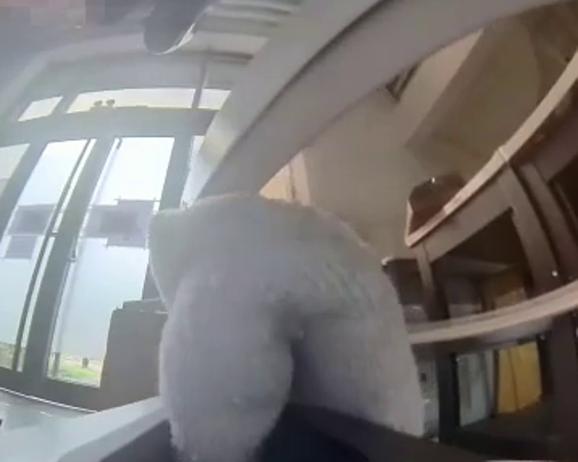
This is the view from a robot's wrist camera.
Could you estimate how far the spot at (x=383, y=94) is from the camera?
Depth: 3.04 metres.
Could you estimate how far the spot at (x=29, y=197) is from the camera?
Depth: 1.36 metres.
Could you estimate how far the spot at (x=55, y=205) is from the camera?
Depth: 1.40 metres.
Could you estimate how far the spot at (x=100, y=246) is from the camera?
Depth: 1.38 metres.
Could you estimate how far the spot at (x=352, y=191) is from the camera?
Depth: 1.86 metres.
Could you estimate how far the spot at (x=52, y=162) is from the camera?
Depth: 1.60 metres.
